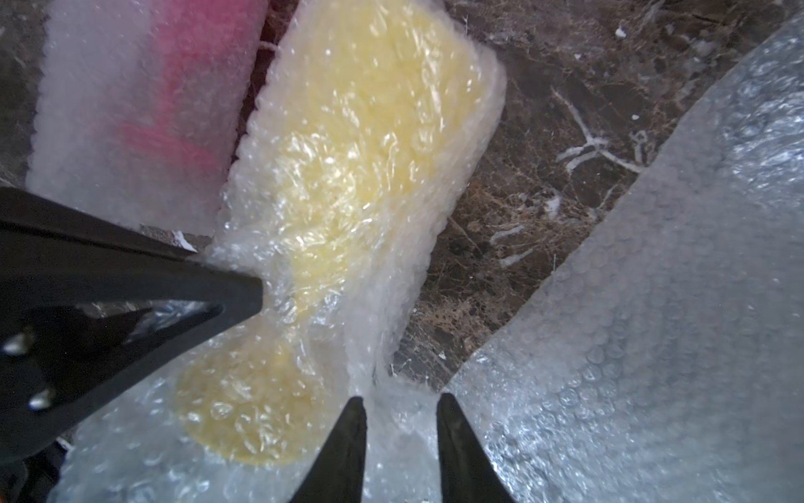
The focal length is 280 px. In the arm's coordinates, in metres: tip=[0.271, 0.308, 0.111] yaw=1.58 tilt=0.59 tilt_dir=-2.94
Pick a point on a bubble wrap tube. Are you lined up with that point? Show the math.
Bubble wrap tube: at (146, 68)
Where the gripper would land: (420, 347)
Gap right in the image ~ -0.141 m
Gap up in the image ~ 0.146 m
Image right, in the arm's axes = (cos(yaw), sin(yaw)) = (cos(1.58), sin(1.58)) = (-0.009, 1.000)
Image up, in the arm's axes = (-sin(yaw), cos(yaw)) = (-1.000, -0.009)
Move = gap right * image right + gap up * image up = -0.141 * (-0.009, 1.000) + 0.146 * (-1.000, -0.009) = (-0.145, -0.142) m
Target = tip + move = (0.271, 0.308) + (-0.145, -0.142) = (0.126, 0.166) m
Length of the move = sqrt((-0.145)**2 + (-0.142)**2) = 0.203 m
Lined up (within 0.02 m)? 0.203 >= 0.02, so no
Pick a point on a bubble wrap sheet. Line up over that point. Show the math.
Bubble wrap sheet: at (632, 392)
Where the gripper would land: (420, 347)
Gap right in the image ~ 0.127 m
Gap up in the image ~ -0.019 m
Image right, in the arm's axes = (cos(yaw), sin(yaw)) = (cos(1.58), sin(1.58)) = (-0.009, 1.000)
Image up, in the arm's axes = (-sin(yaw), cos(yaw)) = (-1.000, -0.009)
Move = gap right * image right + gap up * image up = 0.127 * (-0.009, 1.000) + (-0.019) * (-1.000, -0.009) = (0.018, 0.127) m
Target = tip + move = (0.271, 0.308) + (0.018, 0.127) = (0.289, 0.435) m
Length of the move = sqrt(0.018**2 + 0.127**2) = 0.128 m
Lined up to begin with (within 0.02 m)? 0.128 >= 0.02, so no
